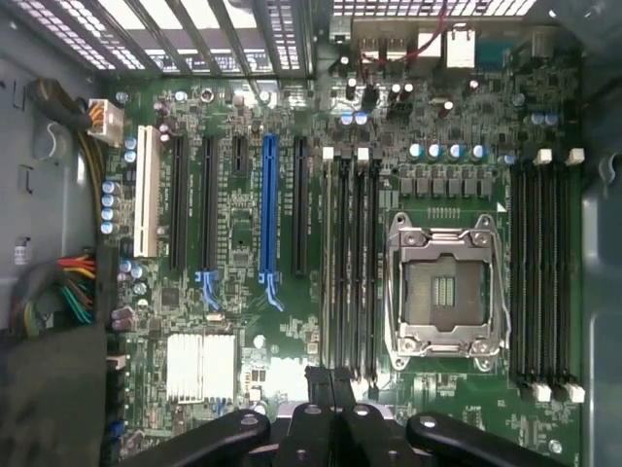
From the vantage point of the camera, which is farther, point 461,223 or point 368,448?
point 461,223

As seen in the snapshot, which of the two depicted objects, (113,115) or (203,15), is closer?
(203,15)

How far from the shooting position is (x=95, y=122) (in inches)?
9.19

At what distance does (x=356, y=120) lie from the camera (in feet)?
0.821

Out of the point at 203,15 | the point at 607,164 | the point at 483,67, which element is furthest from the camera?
the point at 483,67

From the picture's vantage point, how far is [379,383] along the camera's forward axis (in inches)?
9.90

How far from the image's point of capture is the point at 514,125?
255 millimetres

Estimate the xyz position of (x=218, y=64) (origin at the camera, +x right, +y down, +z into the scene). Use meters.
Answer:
(-0.060, -0.112, 0.247)

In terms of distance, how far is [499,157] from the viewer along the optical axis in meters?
0.255

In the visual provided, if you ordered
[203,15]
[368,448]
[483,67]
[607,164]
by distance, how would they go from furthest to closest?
[483,67]
[607,164]
[203,15]
[368,448]

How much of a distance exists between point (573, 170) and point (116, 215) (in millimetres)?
307

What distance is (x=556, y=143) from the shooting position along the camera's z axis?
254 mm

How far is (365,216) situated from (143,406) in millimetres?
198

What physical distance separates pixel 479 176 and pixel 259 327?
178 mm

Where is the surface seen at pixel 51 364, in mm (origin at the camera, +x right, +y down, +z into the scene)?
(-130, 63, 190)

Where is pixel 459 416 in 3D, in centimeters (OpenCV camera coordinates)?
(9.8, 11.8, 25.0)

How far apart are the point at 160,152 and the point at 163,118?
2.4 cm

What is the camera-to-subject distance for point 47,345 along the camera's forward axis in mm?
187

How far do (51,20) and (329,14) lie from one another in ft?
0.493

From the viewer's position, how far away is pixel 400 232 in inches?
9.90

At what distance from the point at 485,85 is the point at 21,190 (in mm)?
289

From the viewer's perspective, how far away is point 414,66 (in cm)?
24.5

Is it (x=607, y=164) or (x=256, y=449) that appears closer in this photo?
(x=256, y=449)
